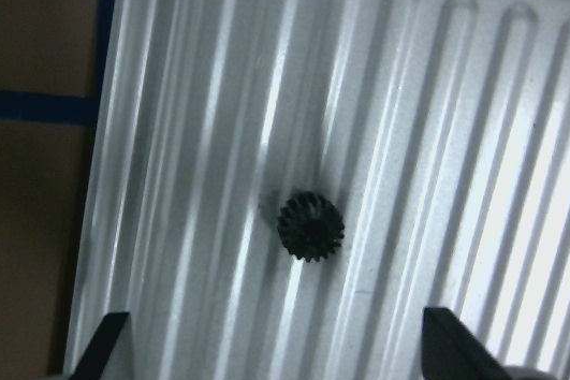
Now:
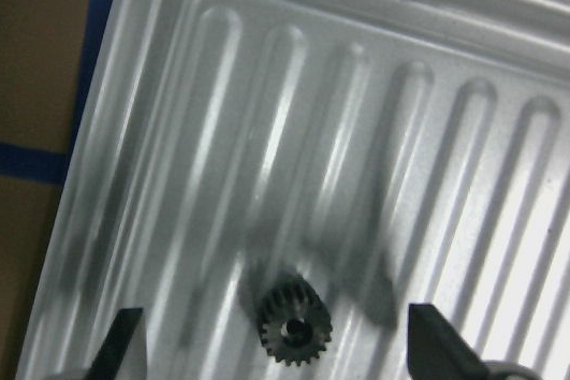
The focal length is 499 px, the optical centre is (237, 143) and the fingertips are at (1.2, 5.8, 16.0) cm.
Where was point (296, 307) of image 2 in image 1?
[311, 210]
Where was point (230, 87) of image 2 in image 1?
[234, 22]
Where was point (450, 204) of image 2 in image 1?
[442, 109]
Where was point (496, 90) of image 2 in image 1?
[477, 2]
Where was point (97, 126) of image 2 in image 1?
[120, 68]
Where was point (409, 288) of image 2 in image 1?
[411, 188]
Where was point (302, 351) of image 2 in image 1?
[319, 248]
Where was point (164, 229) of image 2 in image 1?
[189, 155]
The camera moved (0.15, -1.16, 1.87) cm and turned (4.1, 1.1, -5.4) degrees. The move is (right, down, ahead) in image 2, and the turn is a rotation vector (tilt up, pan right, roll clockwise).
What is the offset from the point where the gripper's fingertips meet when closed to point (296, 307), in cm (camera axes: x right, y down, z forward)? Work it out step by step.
Match in image 1: (311, 210)
Lens distortion: small
Without the rotation = (311, 210) rotated by (-4.1, -1.1, 5.4) degrees = (294, 253)
Shift in y = 253 - 307 = -54 px
Pixels from centre = 253 - 143 = 110 px
Depth = (focal length * move down - pixels from centre * move ahead) / shift = (499 * (-1.16) - 110 * 1.87) / (-54) = (-578.84 - 205.7) / (-54) = -784.54 / (-54) = 14.5 cm
Right of the camera = (x - centre x) * depth / focal length = (296 - 237) * 14.5 / 499 = 1.7 cm
Down from the camera = (y - centre y) * depth / focal length = (307 - 143) * 14.5 / 499 = 4.8 cm
Offset = (right, down, depth) - fingertips = (1.7, 4.8, 14.5) - (1.2, 5.8, 16.0) = (0.5, -1.0, -1.5) cm
Between the fingers? maybe
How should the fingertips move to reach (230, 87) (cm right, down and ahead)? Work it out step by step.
Match in image 1: (234, 22)
Lens distortion: small
Without the rotation = (234, 22) rotated by (-4.1, -1.1, 5.4) degrees = (234, 59)
Shift in y = 59 - 87 = -28 px
Pixels from centre = 59 - 143 = -84 px
Depth = (focal length * move down - pixels from centre * move ahead) / shift = (499 * (-1.16) - (-84) * 1.87) / (-28) = (-578.84 - (-157.08)) / (-28) = -421.76 / (-28) = 15.1 cm
Right of the camera = (x - centre x) * depth / focal length = (230 - 237) * 15.1 / 499 = -0.2 cm
Down from the camera = (y - centre y) * depth / focal length = (87 - 143) * 15.1 / 499 = -1.7 cm
Offset = (right, down, depth) - fingertips = (-0.2, -1.7, 15.1) - (1.2, 5.8, 16.0) = (-1.4, -7.5, -0.9) cm
Between the fingers? no
